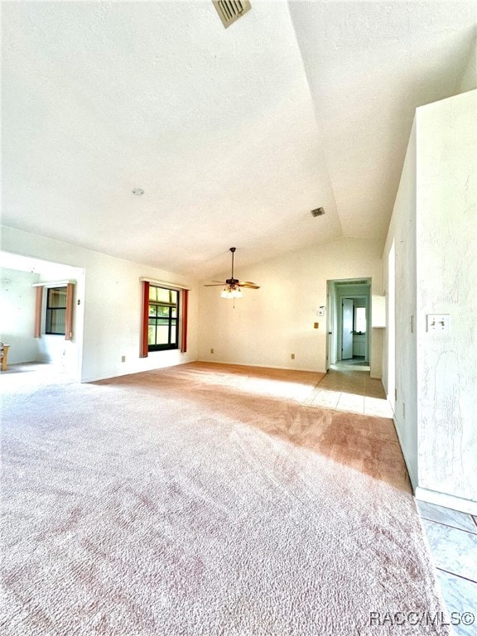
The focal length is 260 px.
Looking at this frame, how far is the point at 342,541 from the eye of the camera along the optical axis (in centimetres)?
135

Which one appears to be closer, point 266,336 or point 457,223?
point 457,223

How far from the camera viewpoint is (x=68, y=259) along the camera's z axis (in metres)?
4.47

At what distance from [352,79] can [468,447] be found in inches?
111

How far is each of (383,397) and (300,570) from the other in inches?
140

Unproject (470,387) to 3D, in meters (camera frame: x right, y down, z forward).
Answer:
(1.46, 0.44, 1.61)

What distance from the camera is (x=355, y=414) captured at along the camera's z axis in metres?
3.32

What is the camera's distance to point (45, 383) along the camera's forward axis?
184 inches

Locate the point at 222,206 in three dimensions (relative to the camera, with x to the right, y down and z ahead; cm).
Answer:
(-25, -172, 396)

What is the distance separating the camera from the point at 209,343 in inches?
303

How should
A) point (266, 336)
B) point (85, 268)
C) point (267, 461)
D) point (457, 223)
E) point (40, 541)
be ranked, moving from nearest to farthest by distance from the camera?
point (40, 541), point (457, 223), point (267, 461), point (85, 268), point (266, 336)

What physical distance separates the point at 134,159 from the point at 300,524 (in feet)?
11.5

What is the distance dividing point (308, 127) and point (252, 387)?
3808 millimetres

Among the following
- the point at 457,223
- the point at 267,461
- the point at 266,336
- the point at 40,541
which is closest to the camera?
the point at 40,541

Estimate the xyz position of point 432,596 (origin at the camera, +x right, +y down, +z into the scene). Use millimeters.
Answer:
(811, 1164, 1071)

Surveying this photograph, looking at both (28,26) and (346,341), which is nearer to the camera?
(28,26)

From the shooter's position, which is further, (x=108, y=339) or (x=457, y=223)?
(x=108, y=339)

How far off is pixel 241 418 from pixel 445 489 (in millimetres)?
1945

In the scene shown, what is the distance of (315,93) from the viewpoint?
2258 millimetres

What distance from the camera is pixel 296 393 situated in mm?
4238

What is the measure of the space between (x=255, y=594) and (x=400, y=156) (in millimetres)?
3855

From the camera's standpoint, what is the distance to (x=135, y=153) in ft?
8.91

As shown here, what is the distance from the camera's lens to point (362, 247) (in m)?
5.79
